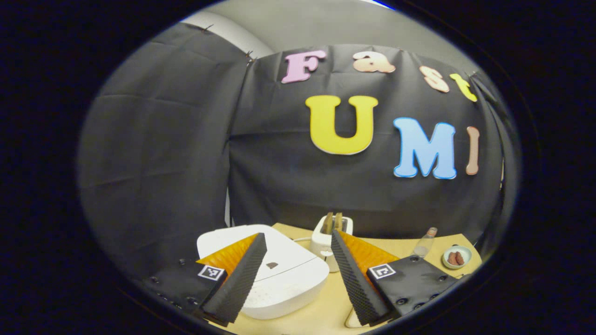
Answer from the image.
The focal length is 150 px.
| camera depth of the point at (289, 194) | 769 mm |
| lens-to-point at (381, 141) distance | 595 mm |
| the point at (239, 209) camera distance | 909 mm |
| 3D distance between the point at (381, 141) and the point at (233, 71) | 1145 mm |
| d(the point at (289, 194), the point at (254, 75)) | 1033 mm |
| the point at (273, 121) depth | 784 mm |
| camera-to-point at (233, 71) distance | 804 mm |
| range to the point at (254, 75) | 892 mm |
